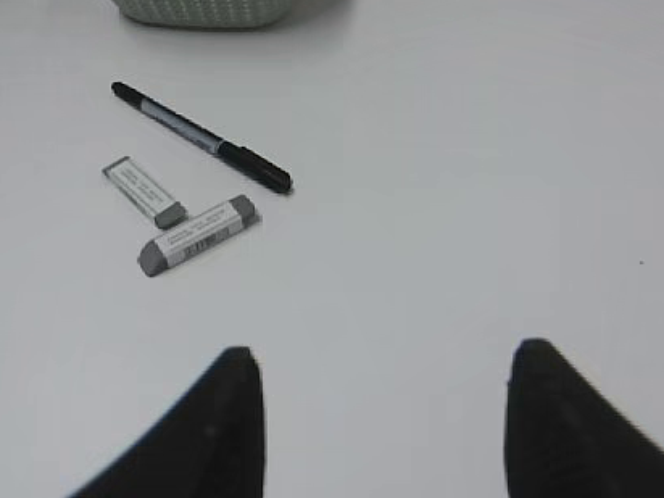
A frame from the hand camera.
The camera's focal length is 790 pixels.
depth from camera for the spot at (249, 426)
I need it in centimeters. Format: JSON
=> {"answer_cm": 10.9}
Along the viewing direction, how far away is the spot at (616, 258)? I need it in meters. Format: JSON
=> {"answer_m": 0.405}
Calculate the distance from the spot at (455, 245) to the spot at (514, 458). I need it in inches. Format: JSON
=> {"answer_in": 12.1}
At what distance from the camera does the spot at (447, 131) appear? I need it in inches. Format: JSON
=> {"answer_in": 18.4}
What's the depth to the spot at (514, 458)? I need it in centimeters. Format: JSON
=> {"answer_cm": 11.4}
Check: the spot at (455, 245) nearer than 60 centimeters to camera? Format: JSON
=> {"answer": true}
